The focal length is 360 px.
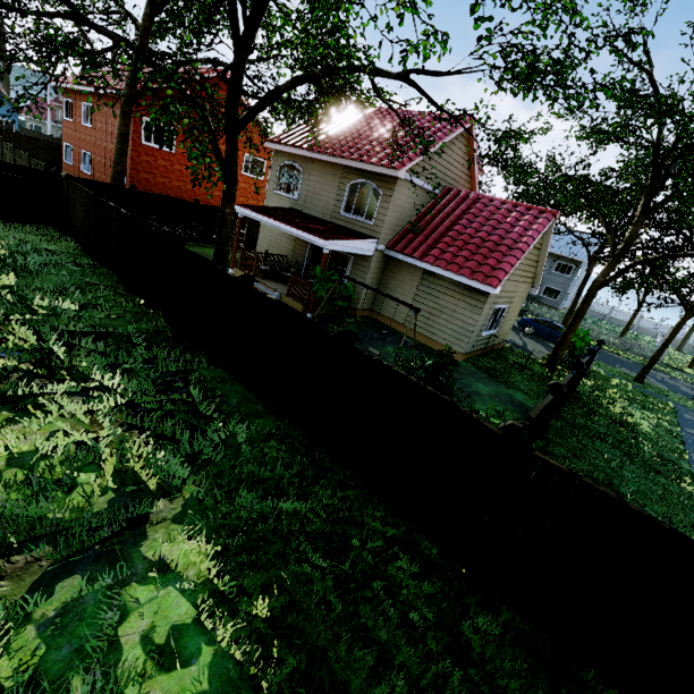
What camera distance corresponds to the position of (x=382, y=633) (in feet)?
13.9

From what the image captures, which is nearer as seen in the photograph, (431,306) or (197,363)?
(197,363)

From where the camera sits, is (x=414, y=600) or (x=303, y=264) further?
(x=303, y=264)

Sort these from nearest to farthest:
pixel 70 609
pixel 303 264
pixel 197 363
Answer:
1. pixel 70 609
2. pixel 197 363
3. pixel 303 264

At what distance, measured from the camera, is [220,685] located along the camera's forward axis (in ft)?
11.4

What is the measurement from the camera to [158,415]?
6829 mm

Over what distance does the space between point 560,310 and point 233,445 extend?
49.3 meters

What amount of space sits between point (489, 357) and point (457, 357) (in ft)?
8.68

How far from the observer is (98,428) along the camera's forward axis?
6137 mm

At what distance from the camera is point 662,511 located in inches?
348

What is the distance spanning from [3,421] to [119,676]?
452 centimetres

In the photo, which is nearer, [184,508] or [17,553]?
[17,553]

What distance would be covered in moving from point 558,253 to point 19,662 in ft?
165

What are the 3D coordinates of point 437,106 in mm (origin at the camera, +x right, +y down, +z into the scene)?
(2109, -5653, 8641)

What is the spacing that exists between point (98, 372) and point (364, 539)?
6.11 metres

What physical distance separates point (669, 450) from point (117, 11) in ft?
112

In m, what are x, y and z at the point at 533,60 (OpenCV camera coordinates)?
(3.64, -5.59, 7.24)

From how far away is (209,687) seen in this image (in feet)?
11.3

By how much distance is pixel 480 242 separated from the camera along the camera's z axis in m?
15.1

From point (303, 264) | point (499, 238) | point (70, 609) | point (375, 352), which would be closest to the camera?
point (70, 609)

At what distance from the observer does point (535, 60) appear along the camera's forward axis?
6777 millimetres

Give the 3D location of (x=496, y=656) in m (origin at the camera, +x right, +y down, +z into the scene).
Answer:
(1.81, 3.75, 4.38)

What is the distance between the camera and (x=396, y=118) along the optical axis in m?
17.8
